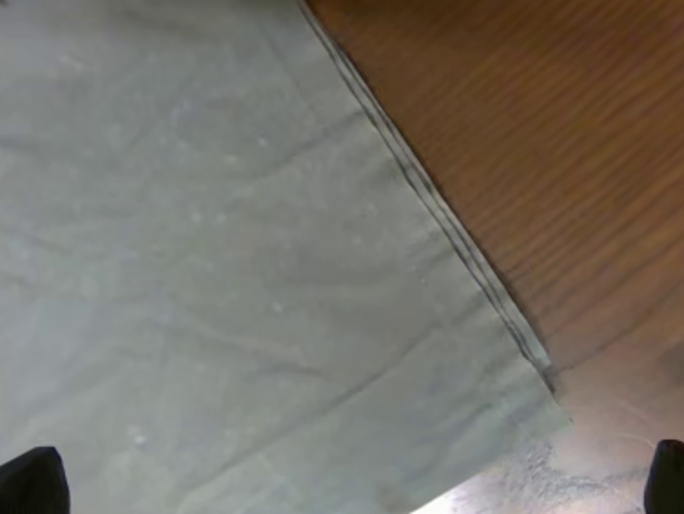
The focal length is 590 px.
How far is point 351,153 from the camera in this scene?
9.25 inches

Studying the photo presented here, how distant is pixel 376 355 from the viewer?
24.8cm

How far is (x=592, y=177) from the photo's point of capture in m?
0.229

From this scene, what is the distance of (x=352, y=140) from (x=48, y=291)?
0.478 feet

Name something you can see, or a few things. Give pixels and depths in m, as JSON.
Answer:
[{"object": "shorts", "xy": [140, 264], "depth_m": 0.249}]

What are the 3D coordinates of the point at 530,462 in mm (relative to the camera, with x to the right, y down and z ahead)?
(82, 89, 250)

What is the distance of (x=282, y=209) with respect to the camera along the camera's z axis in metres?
0.241

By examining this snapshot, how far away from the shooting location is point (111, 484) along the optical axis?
26.7cm

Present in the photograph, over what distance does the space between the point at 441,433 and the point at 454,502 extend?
34mm

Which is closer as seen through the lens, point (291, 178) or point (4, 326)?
point (291, 178)

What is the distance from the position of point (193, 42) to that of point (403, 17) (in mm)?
82

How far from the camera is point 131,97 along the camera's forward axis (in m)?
0.238

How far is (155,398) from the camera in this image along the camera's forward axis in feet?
0.849

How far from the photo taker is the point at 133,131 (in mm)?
240

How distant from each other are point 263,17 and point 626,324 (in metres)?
0.189

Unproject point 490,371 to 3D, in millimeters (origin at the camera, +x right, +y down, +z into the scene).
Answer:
(63, 48, 245)
